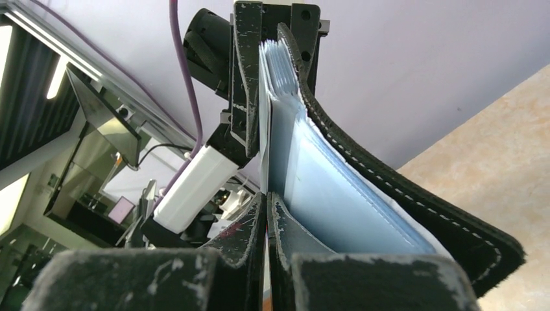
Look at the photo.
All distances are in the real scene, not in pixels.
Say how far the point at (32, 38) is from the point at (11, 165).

Estimated: 2020 millimeters.

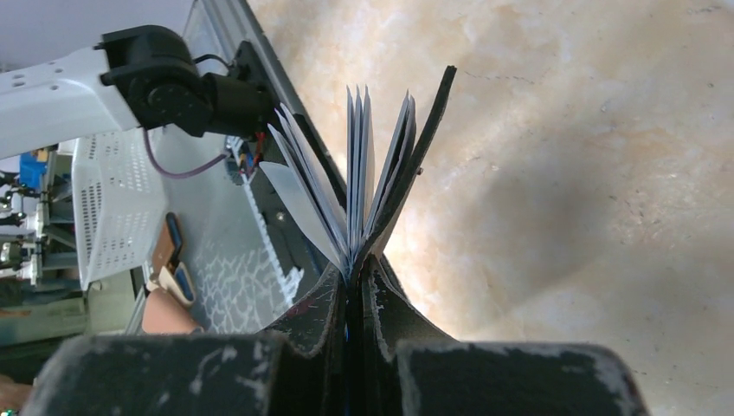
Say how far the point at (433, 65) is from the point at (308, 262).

Estimated: 210 millimeters.

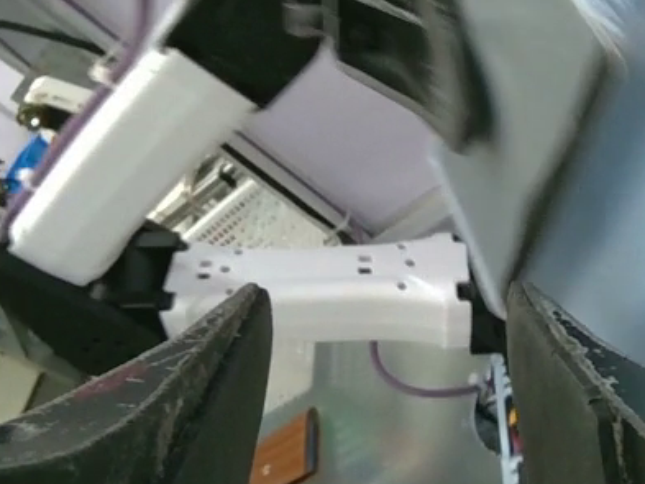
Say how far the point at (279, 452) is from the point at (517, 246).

Estimated: 614 millimeters.

